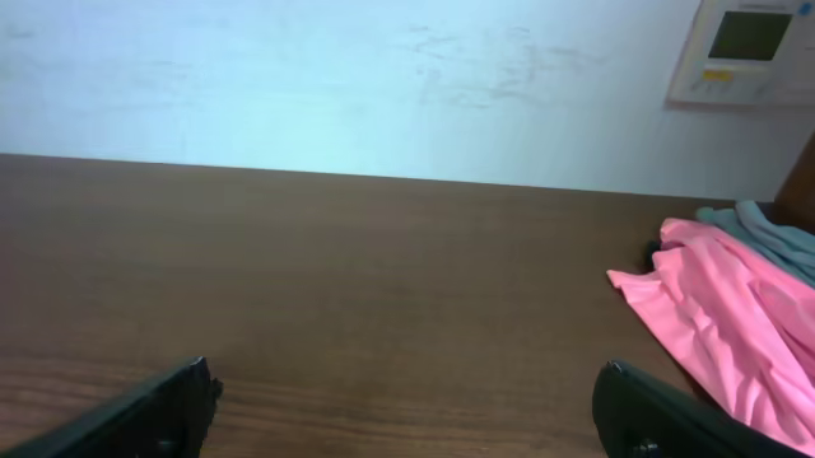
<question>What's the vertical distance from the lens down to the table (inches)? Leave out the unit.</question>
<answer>9.7</answer>
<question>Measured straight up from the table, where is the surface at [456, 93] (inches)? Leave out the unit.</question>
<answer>5.1</answer>
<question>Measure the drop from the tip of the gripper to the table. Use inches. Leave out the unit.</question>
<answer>6.7</answer>
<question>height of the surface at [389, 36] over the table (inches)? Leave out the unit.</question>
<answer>7.7</answer>
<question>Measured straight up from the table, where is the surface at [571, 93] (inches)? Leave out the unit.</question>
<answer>5.5</answer>
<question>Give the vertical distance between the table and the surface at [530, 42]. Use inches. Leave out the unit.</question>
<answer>7.9</answer>
